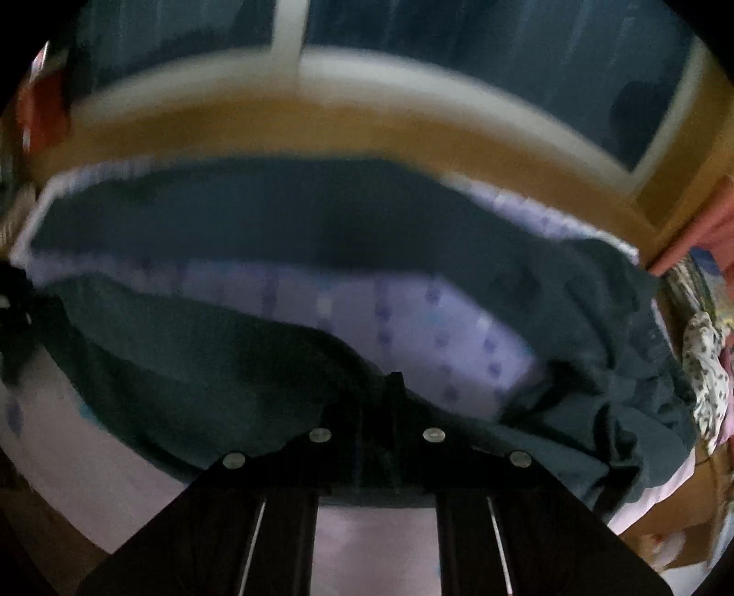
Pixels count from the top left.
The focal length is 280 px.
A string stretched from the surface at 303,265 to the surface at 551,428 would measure 20 cm.
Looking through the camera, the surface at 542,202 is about 31 cm away.
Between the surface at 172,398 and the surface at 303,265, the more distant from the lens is the surface at 303,265.
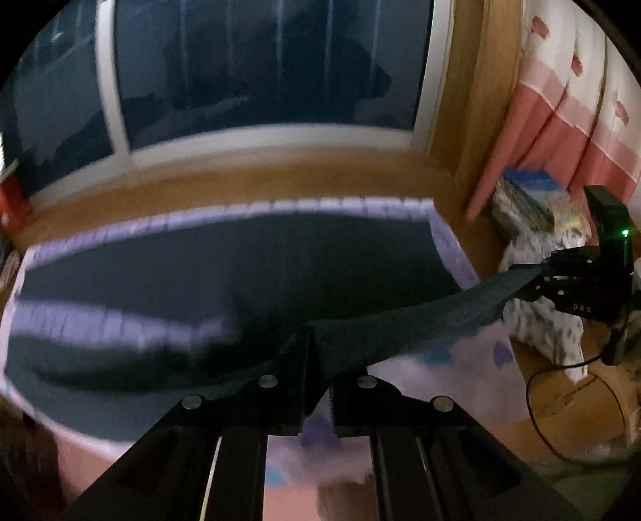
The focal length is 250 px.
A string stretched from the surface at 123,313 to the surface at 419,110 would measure 66 cm.
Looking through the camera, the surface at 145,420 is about 18 cm away.
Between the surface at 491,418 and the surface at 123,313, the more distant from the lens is the surface at 123,313.
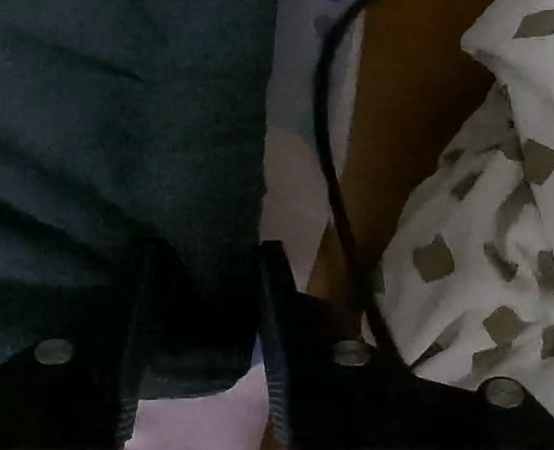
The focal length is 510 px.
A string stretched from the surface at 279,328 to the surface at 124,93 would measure 7 cm.
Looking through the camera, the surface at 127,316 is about 9 cm away.
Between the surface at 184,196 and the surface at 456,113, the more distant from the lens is the surface at 456,113.
